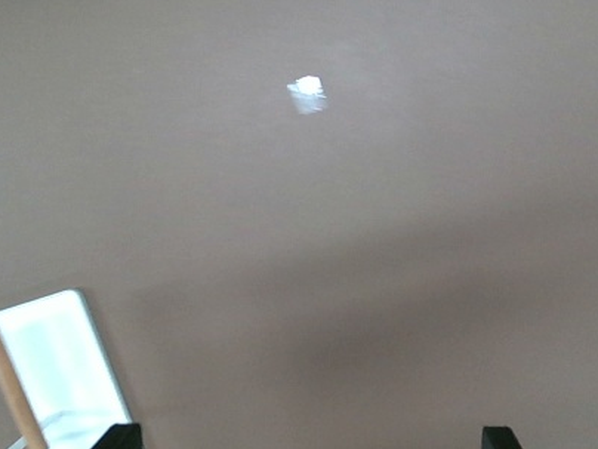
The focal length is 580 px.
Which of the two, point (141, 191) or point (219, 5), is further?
point (141, 191)

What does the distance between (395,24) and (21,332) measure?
1.582ft

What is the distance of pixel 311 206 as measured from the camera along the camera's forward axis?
21.84 inches

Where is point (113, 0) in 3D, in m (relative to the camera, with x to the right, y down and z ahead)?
(-0.172, -0.208, 0.547)

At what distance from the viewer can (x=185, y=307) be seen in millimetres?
586

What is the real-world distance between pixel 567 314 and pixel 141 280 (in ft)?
1.39

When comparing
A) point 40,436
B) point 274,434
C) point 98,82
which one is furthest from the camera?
point 274,434

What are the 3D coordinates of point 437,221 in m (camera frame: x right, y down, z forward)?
(0.133, -0.003, 0.542)

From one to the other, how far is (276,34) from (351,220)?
0.19 meters

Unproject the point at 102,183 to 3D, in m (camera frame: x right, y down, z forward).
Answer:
(-0.190, -0.040, 0.576)

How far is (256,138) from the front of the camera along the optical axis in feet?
1.81

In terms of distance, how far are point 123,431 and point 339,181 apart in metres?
0.42

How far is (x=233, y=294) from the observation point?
0.58 meters

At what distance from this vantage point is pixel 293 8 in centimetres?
52.8

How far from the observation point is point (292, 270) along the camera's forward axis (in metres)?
0.57

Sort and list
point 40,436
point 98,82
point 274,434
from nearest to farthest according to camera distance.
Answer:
1. point 40,436
2. point 98,82
3. point 274,434

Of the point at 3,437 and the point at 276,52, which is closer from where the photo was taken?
the point at 276,52

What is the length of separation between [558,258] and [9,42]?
1.849ft

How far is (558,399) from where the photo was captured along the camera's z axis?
0.55 meters

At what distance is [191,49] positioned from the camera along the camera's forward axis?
0.55 m

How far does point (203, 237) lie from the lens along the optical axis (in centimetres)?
57.3

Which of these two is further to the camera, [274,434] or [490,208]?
[274,434]

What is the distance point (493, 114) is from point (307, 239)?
21.2 centimetres
